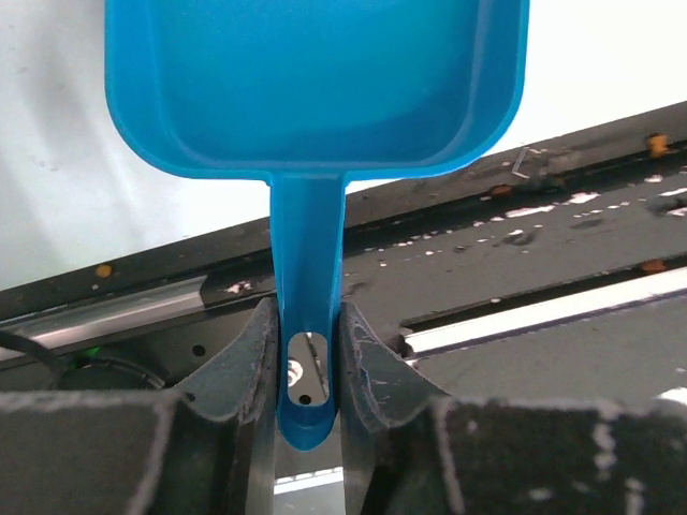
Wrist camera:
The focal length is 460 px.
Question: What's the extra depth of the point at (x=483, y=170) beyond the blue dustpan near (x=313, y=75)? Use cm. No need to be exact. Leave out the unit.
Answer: 8

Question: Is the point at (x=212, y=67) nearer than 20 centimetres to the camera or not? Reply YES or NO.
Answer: YES

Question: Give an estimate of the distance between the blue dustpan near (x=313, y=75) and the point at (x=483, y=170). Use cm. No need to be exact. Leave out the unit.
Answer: 11

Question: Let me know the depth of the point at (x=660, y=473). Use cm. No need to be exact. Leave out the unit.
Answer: 3

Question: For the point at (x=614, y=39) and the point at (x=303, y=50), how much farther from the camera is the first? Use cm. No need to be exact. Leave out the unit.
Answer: 5

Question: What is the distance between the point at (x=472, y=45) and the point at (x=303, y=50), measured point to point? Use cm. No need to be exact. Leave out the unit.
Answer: 5

